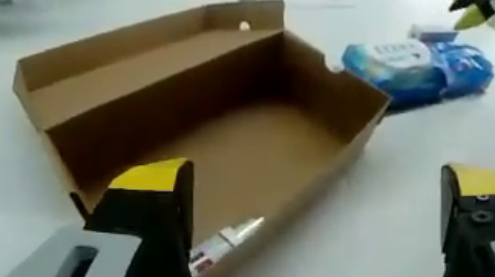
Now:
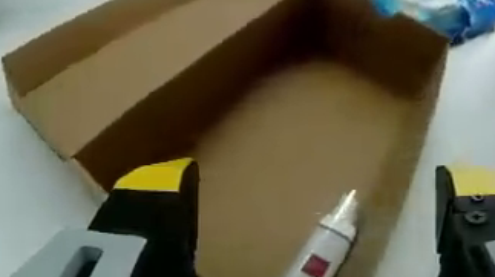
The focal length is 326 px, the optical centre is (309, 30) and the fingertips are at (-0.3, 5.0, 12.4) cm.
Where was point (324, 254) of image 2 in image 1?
[217, 263]
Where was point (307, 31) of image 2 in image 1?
[271, 77]
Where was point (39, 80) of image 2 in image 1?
[41, 83]
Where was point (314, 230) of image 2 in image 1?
[213, 237]
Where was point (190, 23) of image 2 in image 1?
[167, 58]
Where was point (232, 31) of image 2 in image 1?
[185, 67]
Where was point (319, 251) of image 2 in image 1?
[214, 259]
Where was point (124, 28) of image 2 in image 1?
[121, 55]
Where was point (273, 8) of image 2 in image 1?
[229, 53]
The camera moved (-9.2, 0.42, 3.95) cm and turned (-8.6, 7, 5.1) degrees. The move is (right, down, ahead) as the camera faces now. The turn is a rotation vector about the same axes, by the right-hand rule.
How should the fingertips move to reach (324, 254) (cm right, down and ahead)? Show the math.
Match in image 1: (217, 263)
Lens distortion: too large to triangulate
Estimated depth ≈ 17.1 cm
Right of the camera ≈ 0.9 cm
Down from the camera ≈ 14.3 cm
From the fingertips = (right, down, depth) − fingertips = (0.9, 14.3, 17.1) − (-0.3, 5.0, 12.4) = (1.2, 9.3, 4.7) cm
Would the fingertips close on that exact spot? no
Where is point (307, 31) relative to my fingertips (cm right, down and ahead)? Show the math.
Match in image 1: (271, 77)
Lens distortion: small
Without the rotation = (271, 77) rotated by (8.6, -7, -5.1) degrees = (233, 33)
Parallax in x = 233 − 307 = -74 px
Pixels from centre = 233 − 309 = -76 px
Depth = (focal length × move right − pixels from centre × move ahead) ÷ parallax = (326 × (-9.2) − (-76) × 3.95) ÷ (-74) = (-2999.2 − (-300.2)) ÷ (-74) = -2699 ÷ (-74) = 36.5 cm
Right of the camera = (x − centre x) × depth ÷ focal length = (307 − 309) × 36.5 ÷ 326 = -0.2 cm
Down from the camera = (y − centre y) × depth ÷ focal length = (31 − 30) × 36.5 ÷ 326 = 0.1 cm
From the fingertips = (right, down, depth) − fingertips = (-0.2, 0.1, 36.5) − (-0.3, 5.0, 12.4) = (0.1, -4.9, 24.1) cm
Would the fingertips close on that exact spot? no
